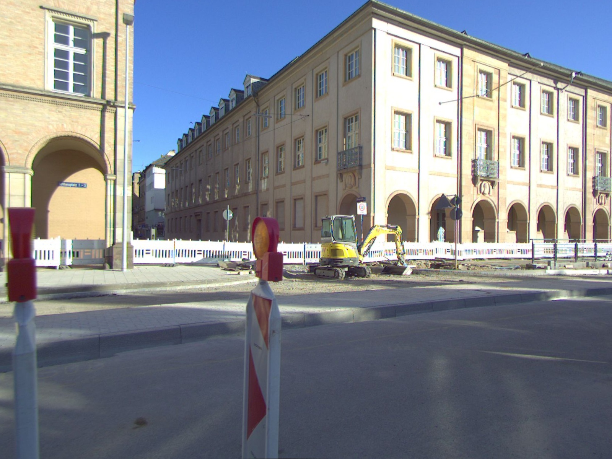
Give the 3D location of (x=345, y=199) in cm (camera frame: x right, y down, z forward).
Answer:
(233, -171, 2283)

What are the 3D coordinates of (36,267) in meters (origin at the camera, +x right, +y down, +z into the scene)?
(-9.48, 1.28, 12.78)

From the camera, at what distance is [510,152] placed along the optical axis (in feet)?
89.5

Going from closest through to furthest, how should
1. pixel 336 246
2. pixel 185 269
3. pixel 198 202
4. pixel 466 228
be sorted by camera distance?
1. pixel 185 269
2. pixel 336 246
3. pixel 466 228
4. pixel 198 202

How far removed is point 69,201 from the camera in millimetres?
15641

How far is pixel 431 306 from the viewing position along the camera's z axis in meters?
7.68

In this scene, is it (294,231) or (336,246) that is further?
(294,231)

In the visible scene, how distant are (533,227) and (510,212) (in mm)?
3681

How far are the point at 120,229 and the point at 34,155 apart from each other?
5.55m

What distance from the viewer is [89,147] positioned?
51.8ft

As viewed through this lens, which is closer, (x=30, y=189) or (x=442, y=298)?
(x=442, y=298)

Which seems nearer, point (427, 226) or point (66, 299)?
point (66, 299)

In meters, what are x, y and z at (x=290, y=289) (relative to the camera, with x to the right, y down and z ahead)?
(-0.44, 1.63, 10.60)

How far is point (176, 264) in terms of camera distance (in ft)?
50.1

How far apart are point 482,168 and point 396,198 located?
5588mm

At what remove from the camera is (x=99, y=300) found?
848cm

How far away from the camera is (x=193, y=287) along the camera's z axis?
1101 centimetres

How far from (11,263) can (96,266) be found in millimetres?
2562

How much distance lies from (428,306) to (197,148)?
45.1 metres

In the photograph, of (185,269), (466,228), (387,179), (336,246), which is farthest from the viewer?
(466,228)

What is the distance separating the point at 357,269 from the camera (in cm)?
1506

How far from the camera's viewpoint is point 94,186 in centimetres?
1610

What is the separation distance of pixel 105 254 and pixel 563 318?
13750 mm
